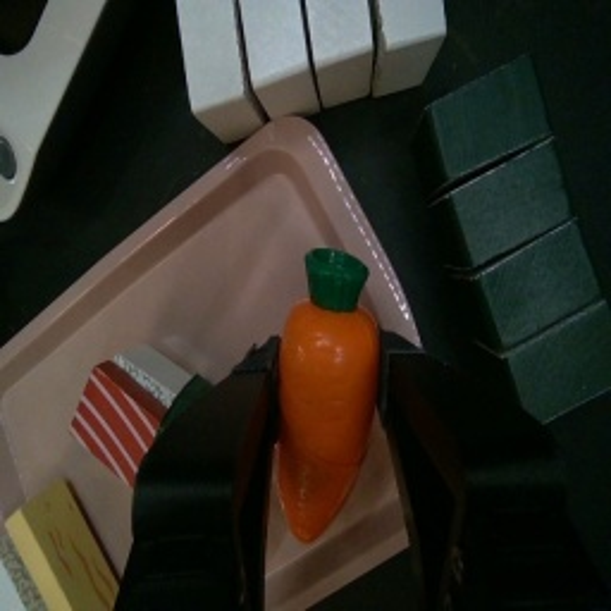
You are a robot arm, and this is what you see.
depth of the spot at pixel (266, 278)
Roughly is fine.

I'd estimate 176 millimetres.

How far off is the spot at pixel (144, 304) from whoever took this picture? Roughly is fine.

186 millimetres, roughly.

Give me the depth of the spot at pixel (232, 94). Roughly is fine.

134 millimetres.

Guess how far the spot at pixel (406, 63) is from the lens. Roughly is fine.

It's roughly 138 millimetres from the lens.

